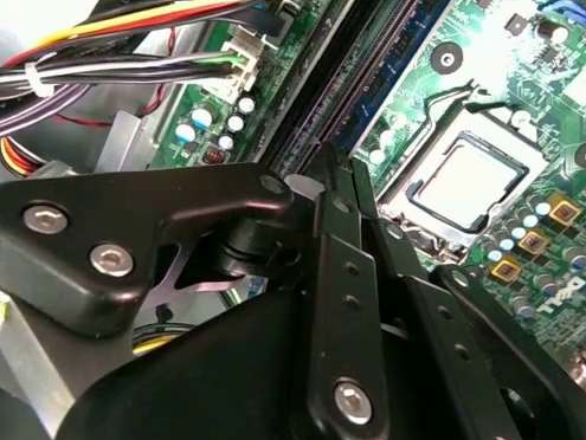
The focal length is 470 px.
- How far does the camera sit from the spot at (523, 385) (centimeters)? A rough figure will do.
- 10 cm.
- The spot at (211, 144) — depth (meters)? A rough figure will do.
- 0.19 m.
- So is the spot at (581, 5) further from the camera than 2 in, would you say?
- Yes.
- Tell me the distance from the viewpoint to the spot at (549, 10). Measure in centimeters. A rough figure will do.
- 16 cm.
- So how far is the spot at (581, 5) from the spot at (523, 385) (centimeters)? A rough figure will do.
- 12 cm.
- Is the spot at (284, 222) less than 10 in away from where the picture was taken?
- Yes.
